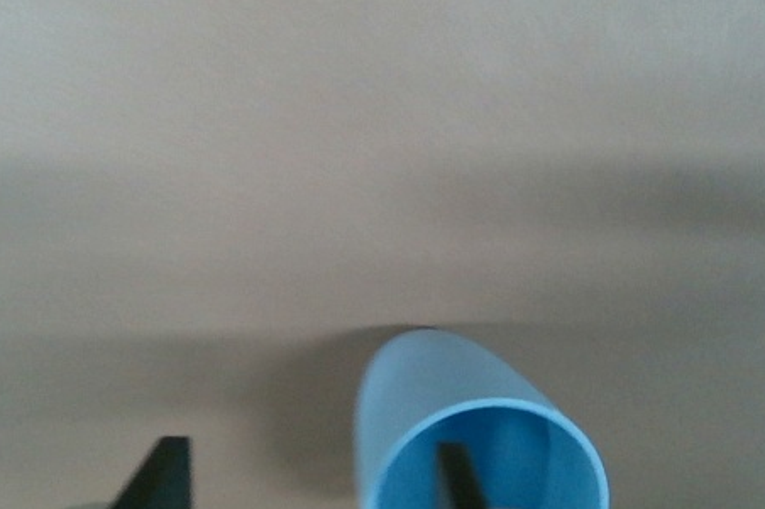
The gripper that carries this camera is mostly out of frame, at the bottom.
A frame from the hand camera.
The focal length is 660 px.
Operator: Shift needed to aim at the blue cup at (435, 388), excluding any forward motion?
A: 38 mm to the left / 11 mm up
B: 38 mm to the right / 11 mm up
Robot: B: 38 mm to the right / 11 mm up
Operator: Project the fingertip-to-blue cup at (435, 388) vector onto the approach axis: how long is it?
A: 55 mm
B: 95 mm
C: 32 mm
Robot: A: 55 mm
